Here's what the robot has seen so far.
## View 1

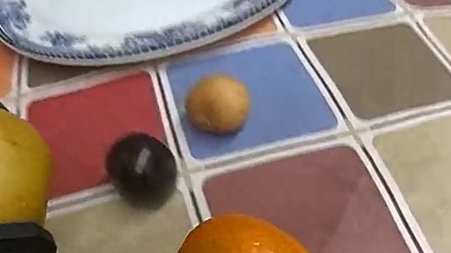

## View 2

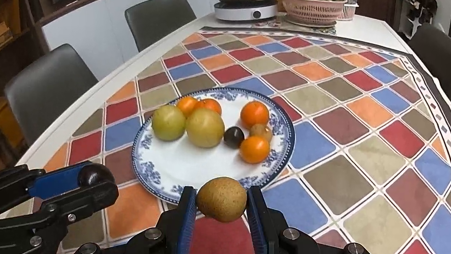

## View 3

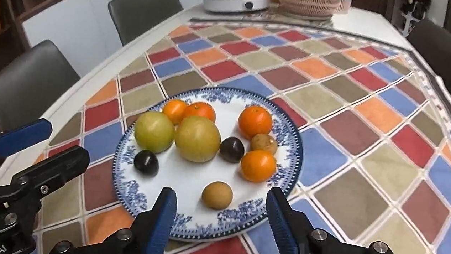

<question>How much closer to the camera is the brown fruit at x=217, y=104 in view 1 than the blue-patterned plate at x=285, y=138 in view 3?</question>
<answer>4.7 cm</answer>
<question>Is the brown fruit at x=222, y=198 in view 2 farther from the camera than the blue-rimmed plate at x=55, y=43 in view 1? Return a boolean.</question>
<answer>False</answer>
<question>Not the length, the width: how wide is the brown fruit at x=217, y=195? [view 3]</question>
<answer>2.7 cm</answer>
